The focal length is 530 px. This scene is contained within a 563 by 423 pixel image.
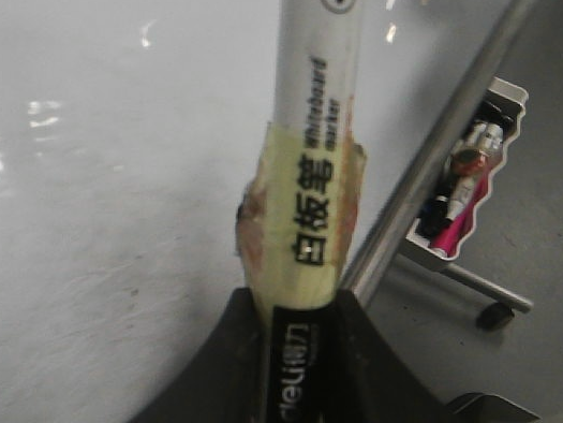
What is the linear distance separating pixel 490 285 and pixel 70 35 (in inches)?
44.19

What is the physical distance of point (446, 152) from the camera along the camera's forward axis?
0.292 m

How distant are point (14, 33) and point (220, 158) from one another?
0.250 ft

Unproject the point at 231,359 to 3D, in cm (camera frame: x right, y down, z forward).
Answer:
(-0.8, 2.3, 8.5)

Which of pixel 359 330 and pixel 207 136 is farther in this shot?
pixel 207 136

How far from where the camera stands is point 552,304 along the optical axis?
122.1cm

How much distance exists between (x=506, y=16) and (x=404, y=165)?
0.156m

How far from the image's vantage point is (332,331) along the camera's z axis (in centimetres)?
9.9

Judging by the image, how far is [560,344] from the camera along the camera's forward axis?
3.870 ft

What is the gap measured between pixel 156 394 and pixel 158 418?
116mm

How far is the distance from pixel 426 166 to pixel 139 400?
18.1 centimetres

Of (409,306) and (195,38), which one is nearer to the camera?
(195,38)

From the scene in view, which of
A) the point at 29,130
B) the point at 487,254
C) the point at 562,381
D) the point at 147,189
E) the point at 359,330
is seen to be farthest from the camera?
the point at 487,254

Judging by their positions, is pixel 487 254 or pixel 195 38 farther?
pixel 487 254

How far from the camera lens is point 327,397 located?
0.103 metres

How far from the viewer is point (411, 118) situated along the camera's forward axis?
0.907ft

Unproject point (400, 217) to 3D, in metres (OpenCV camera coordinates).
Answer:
(0.059, 0.003, 0.262)

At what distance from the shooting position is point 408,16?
0.275 meters

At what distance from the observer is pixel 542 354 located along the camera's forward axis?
116.4cm

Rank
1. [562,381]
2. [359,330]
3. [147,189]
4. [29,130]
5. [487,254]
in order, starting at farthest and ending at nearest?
[487,254]
[562,381]
[147,189]
[29,130]
[359,330]

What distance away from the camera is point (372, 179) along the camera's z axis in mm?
254

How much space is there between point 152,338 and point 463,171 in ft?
1.136

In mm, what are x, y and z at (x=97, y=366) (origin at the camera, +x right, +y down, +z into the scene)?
(-56, 47, 167)
